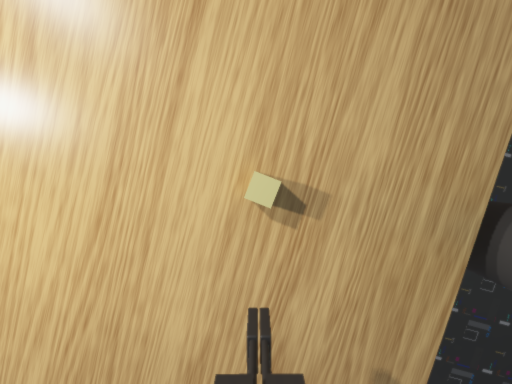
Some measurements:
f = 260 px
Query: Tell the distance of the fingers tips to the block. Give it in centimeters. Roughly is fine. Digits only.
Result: 10
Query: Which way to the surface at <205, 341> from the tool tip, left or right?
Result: left
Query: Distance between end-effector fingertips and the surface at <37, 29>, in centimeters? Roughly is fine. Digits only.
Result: 31
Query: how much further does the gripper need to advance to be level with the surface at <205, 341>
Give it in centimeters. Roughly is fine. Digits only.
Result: 10
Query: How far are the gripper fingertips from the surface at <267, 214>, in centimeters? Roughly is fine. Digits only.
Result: 11
